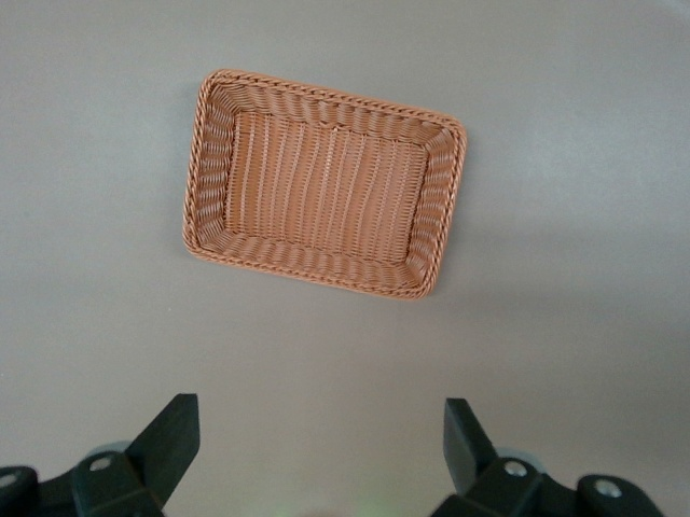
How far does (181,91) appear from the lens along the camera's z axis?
1.897 feet

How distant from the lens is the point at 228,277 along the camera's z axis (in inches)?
24.65

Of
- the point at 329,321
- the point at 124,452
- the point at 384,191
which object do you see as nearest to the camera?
the point at 124,452

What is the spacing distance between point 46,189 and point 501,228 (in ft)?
2.188

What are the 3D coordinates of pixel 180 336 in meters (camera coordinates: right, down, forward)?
(-0.259, 0.114, 0.644)

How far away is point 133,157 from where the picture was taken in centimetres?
59.5

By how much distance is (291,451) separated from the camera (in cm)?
67.8

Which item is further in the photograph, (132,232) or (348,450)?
(348,450)

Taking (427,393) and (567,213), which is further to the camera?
(427,393)

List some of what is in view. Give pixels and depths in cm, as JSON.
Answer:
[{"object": "empty brown basket", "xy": [206, 206], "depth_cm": 57.0}]

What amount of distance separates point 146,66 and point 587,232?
67.2cm

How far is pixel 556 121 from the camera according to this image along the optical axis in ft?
1.916

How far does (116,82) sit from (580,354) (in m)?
0.793

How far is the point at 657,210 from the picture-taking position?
1.989 ft

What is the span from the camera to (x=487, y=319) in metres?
0.637

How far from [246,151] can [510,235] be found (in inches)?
15.76

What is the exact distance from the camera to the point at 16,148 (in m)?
0.593

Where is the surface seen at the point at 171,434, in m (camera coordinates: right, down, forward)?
(-0.055, 0.054, 0.129)
